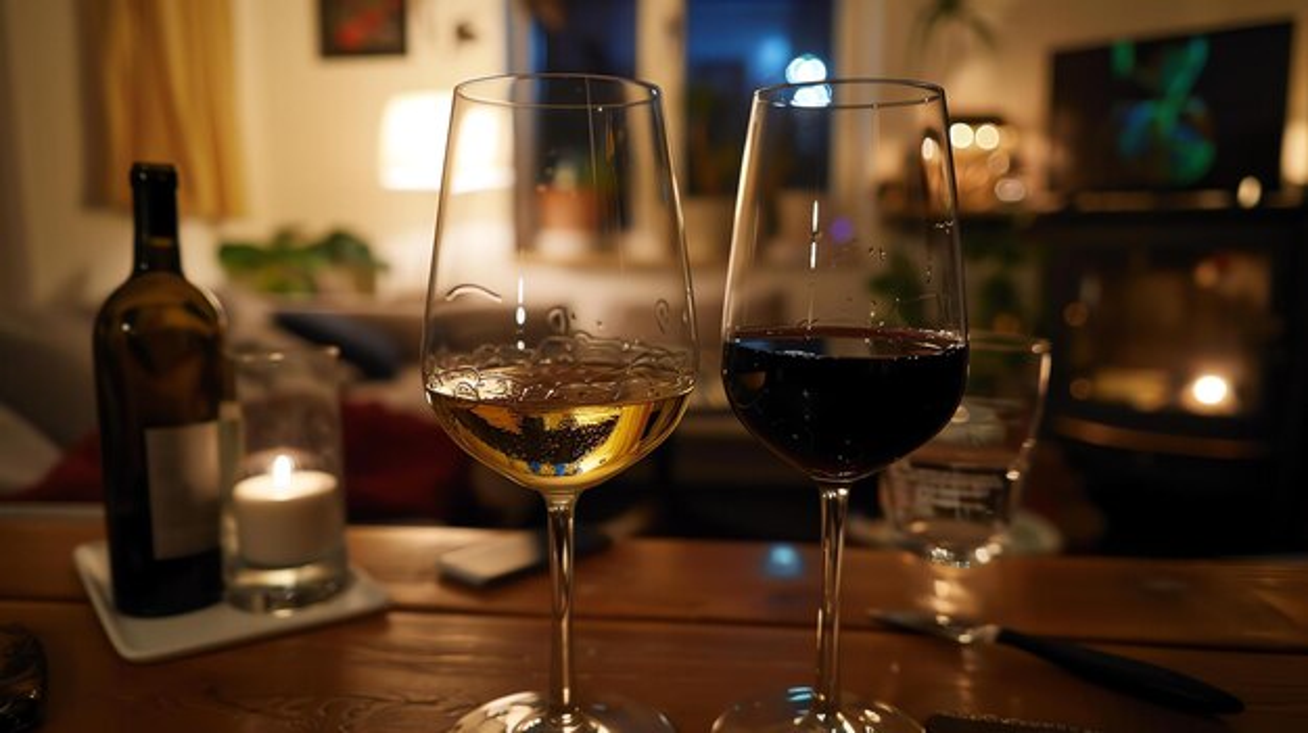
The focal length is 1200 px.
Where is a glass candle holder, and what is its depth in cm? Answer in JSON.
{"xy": [285, 483], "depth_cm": 76.6}
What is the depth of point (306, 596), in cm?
75.5
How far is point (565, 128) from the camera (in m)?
0.596
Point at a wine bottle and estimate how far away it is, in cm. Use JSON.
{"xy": [159, 418], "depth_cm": 73.5}
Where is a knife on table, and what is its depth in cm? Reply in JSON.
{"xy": [1081, 660], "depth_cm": 66.0}
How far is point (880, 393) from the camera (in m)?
0.619
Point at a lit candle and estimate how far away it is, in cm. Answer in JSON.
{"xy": [287, 514], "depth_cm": 75.5}
